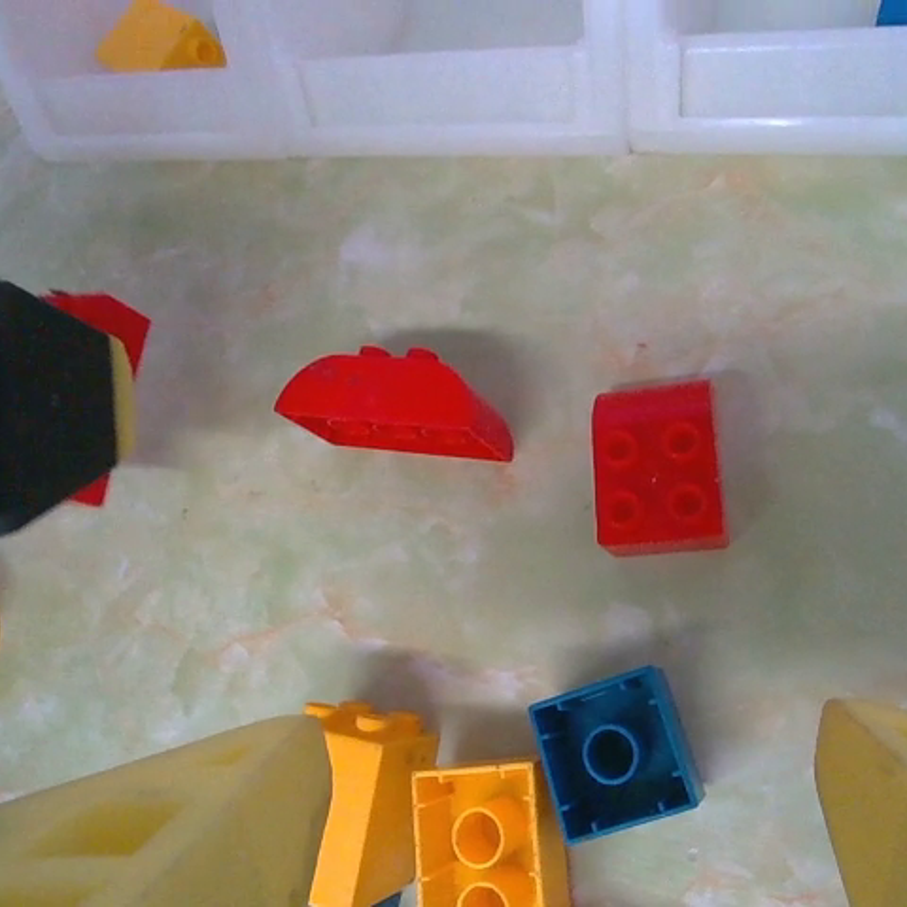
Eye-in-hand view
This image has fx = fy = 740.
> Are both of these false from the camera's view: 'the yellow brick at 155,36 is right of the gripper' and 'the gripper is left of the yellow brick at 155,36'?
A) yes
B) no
A)
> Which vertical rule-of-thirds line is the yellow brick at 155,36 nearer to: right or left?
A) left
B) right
A)
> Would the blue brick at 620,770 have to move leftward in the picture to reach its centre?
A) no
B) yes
B)
